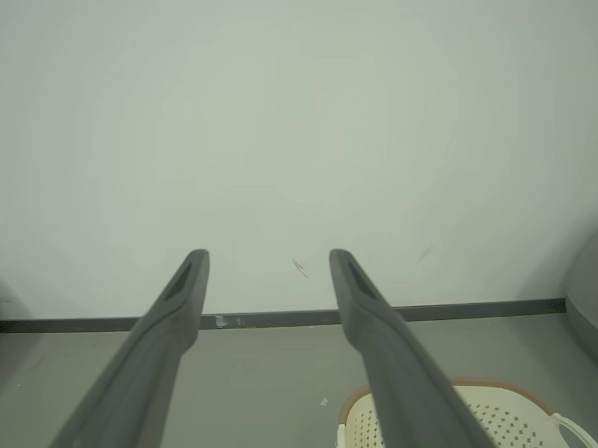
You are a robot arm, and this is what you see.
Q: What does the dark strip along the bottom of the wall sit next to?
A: The dark strip runs between the pale wall and the grey floor.
Q: How far off is the spot at (223, 256) from whoever took this picture?
A: 64.4 centimeters.
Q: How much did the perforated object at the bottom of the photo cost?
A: The photo can't tell us that.
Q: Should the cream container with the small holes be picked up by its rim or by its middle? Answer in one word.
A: Rim
